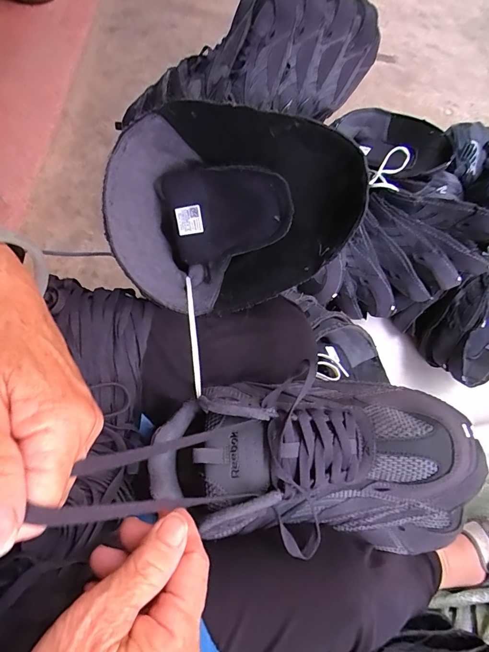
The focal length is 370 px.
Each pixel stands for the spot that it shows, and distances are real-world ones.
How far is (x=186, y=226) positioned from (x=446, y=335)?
0.556 metres

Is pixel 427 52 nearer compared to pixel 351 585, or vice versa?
pixel 351 585

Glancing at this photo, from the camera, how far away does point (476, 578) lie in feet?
1.732

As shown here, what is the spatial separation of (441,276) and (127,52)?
113.6 centimetres

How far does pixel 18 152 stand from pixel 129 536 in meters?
0.928

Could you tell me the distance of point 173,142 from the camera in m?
0.345

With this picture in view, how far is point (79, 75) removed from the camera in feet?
3.638

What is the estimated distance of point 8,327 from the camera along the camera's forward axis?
0.161 metres

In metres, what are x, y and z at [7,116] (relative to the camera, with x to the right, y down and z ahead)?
(-0.582, -0.515, 0.919)

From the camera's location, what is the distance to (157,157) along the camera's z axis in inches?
14.28

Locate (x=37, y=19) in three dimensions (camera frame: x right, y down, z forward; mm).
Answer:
(-672, -994, 1211)

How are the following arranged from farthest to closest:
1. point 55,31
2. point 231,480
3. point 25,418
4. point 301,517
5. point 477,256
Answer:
point 55,31, point 477,256, point 301,517, point 231,480, point 25,418

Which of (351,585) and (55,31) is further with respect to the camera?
(55,31)

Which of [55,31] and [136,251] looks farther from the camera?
[55,31]

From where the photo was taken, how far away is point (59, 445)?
15.2cm

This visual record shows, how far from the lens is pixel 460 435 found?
283 mm

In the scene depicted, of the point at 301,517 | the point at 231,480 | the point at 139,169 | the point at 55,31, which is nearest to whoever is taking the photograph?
the point at 231,480

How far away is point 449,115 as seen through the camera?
3.934 ft

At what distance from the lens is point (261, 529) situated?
29.4cm

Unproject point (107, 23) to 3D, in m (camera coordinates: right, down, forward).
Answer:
(-0.433, -0.953, 1.178)

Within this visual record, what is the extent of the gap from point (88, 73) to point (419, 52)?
1.086m

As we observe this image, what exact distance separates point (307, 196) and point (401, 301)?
51.3 centimetres

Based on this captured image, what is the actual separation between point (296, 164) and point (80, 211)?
2.403 ft
